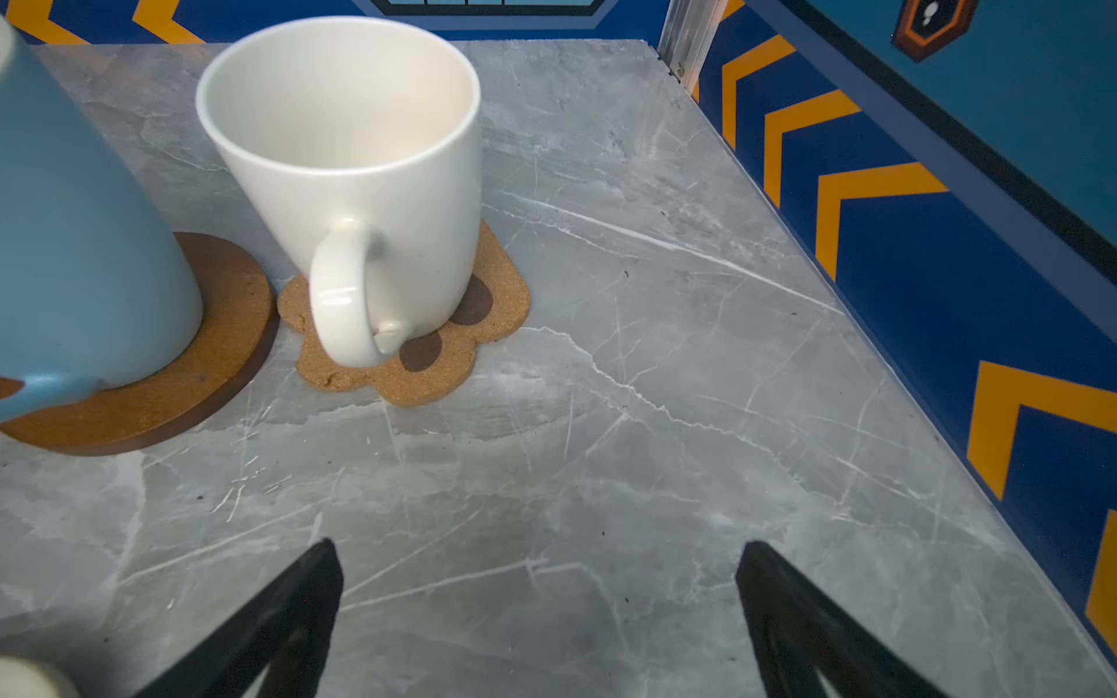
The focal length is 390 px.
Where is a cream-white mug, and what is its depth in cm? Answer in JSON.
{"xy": [339, 105], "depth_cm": 15.4}
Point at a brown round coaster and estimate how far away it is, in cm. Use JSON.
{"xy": [130, 417], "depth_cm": 16.2}
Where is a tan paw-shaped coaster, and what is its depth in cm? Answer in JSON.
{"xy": [428, 369], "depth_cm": 19.0}
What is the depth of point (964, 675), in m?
0.156
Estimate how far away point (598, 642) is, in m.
0.149
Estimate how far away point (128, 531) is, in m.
0.150
